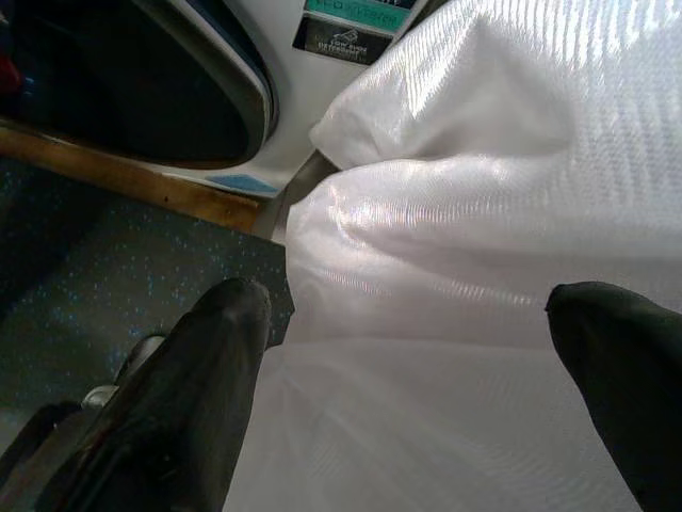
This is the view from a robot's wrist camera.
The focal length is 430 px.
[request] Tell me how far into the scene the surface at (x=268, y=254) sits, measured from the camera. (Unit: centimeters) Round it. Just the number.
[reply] 63
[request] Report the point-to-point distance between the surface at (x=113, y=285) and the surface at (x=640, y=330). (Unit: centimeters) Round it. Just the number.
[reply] 64
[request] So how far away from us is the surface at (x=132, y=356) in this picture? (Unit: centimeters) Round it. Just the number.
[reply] 60
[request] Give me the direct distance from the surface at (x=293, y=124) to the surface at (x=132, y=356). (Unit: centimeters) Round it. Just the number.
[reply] 43
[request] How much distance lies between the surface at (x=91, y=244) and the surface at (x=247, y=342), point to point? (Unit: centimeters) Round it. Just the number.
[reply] 60
